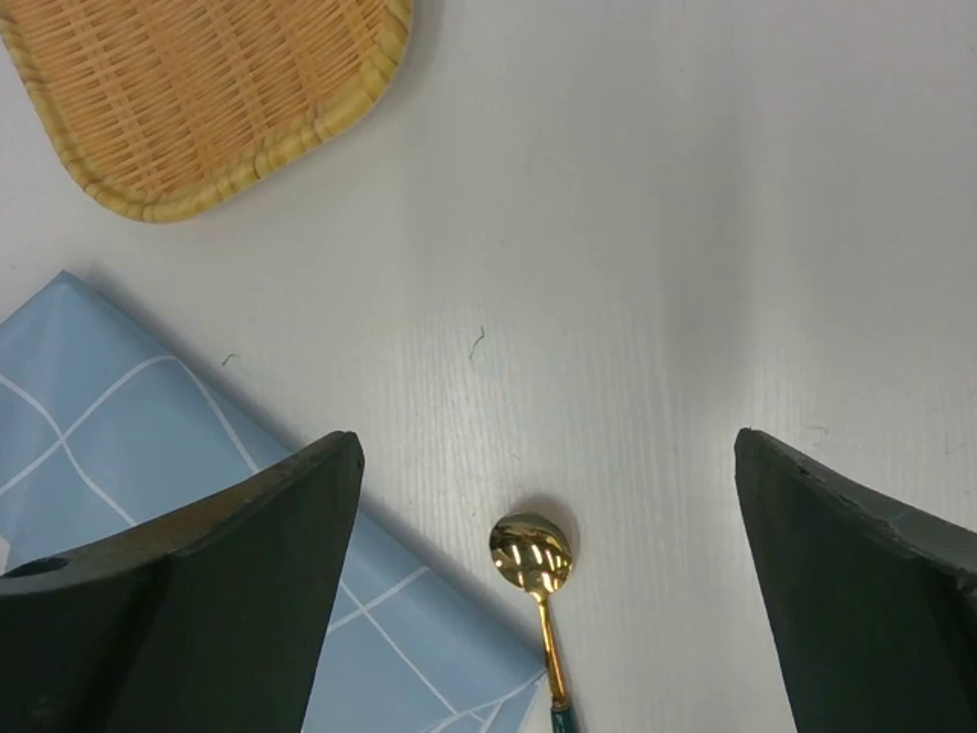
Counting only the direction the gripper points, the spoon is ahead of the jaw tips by five centimetres.
